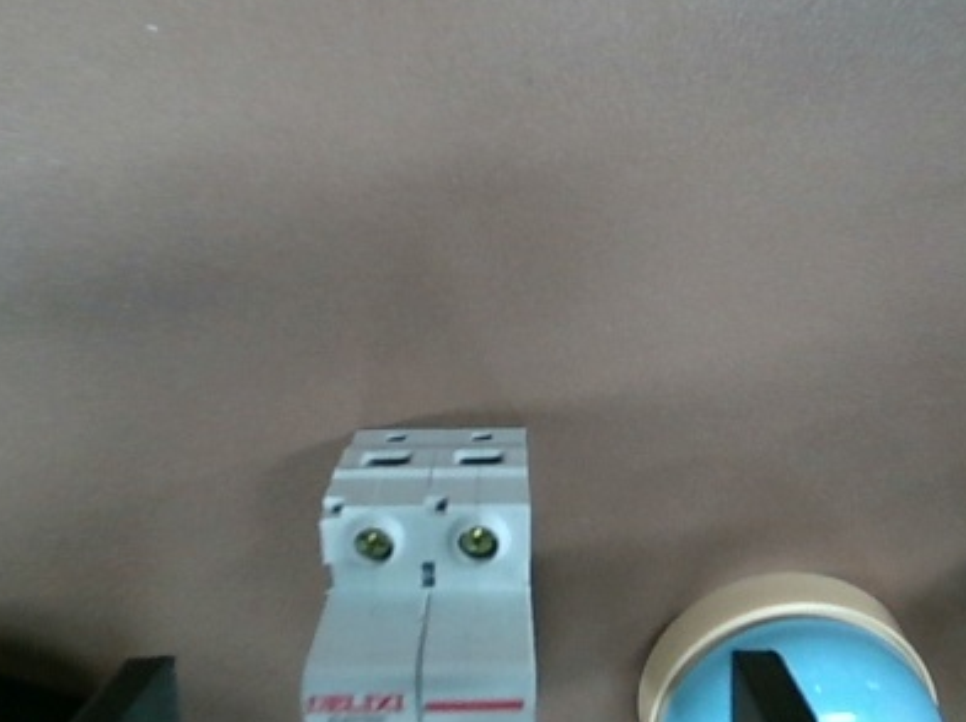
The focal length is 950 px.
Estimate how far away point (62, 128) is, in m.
0.184
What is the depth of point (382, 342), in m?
0.196
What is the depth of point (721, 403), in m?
0.200
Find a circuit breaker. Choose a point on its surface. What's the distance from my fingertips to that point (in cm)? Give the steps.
Where the fingertips would meet: pixel (454, 671), depth ~ 16.4 cm
Circuit breaker: pixel (421, 696), depth ~ 14.4 cm
Ahead = object depth - fingertip depth = 14.4 - 16.4 = -2.0 cm
Right of the fingertips ~ -0.4 cm
Down from the fingertips ~ -0.4 cm
Distance = sqrt(ahead**2 + right**2 + down**2) = sqrt((-2.0)**2 + (-0.4)**2 + (-0.4)**2) = 2.1 cm
